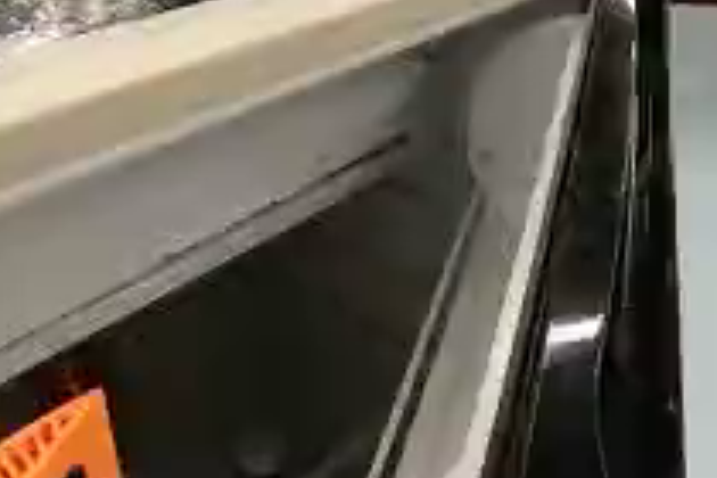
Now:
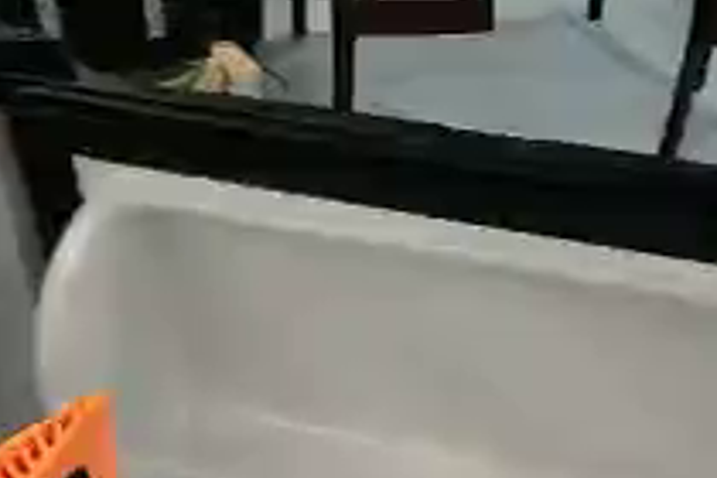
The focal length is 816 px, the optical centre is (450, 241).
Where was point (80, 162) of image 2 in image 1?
[658, 19]
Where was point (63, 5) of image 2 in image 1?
out of view
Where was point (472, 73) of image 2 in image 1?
out of view
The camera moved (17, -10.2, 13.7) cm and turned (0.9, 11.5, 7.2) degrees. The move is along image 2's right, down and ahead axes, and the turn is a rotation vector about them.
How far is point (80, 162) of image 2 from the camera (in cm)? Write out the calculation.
Match in image 1: (658, 19)
Lens distortion: small
Without the rotation = (658, 19) rotated by (-0.9, -11.5, -7.2) degrees = (462, 25)
Disparity in x = 462 - 80 = 382 px
Pixels from centre = 462 - 450 = 12 px
Depth = (focal length * move right - pixels from centre * move ahead) / disparity = (816 * 17 - 12 * 13.7) / 382 = (13872 - 164.4) / 382 = 13707.6 / 382 = 35.9 cm
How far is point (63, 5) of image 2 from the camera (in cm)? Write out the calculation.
Match in image 1: out of view, so can't triangulate
Depth: about 135.3 cm
